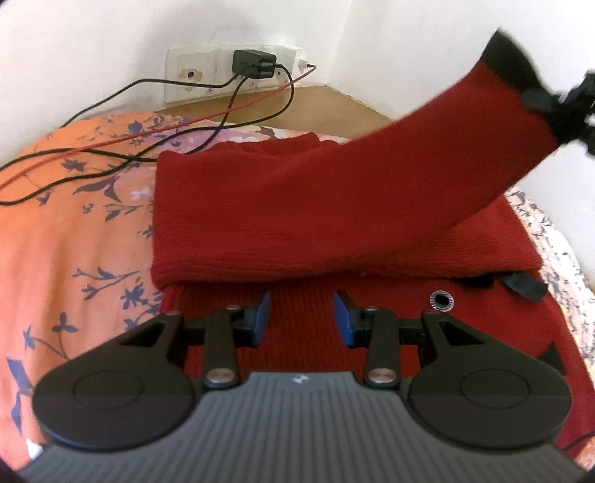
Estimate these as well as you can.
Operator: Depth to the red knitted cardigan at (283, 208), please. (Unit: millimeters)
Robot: The depth is 197 millimeters.
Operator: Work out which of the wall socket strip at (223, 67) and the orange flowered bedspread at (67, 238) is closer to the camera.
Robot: The orange flowered bedspread, by the look of it.
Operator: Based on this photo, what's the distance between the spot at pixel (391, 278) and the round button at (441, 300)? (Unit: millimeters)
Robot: 51 millimeters
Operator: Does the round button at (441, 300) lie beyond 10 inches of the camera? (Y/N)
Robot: N
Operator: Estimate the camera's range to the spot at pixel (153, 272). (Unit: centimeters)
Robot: Roughly 15.5 centimeters from the viewpoint.
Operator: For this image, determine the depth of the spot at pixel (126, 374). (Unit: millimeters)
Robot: Somewhere near 52 millimeters.
